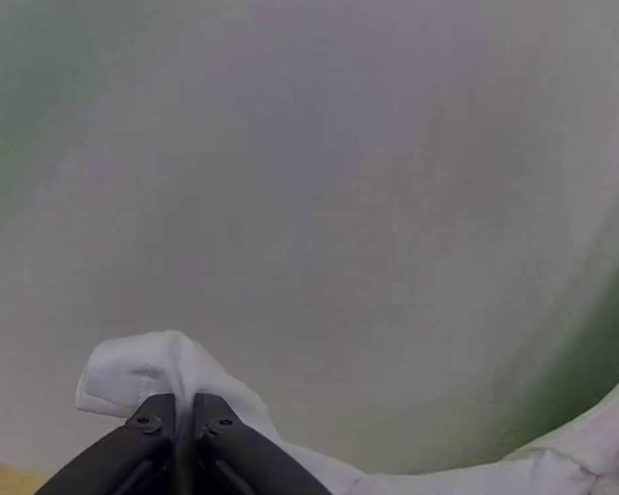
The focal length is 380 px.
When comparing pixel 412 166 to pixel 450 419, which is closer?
pixel 412 166

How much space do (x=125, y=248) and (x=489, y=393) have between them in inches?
18.02

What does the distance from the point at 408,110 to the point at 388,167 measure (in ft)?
0.160

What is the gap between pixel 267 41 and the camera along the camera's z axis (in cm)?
25.0

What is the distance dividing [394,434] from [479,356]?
134 mm

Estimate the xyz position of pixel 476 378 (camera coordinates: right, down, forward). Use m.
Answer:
(0.210, 0.152, 0.428)

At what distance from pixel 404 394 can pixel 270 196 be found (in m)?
0.270

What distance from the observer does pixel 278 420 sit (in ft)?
1.246

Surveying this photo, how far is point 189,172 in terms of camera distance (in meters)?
0.268

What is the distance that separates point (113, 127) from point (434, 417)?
1.526 feet

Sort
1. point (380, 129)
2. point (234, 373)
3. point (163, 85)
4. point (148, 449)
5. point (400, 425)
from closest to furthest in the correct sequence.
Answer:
point (148, 449), point (163, 85), point (380, 129), point (234, 373), point (400, 425)

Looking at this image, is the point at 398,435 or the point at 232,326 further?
the point at 398,435

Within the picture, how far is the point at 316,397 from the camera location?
0.378m

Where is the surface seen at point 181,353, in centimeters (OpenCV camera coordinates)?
(-4.0, 3.5, 11.7)

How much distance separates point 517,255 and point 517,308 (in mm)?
67

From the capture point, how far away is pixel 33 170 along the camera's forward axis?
0.233m

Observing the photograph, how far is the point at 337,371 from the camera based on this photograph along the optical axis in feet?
1.213

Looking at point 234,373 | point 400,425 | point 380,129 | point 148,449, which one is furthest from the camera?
point 400,425

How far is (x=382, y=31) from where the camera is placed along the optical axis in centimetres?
26.8

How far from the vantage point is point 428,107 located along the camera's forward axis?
0.298 meters

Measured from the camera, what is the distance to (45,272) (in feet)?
0.865

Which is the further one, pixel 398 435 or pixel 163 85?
pixel 398 435

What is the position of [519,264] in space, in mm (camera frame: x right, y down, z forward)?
(229, 19, 381)
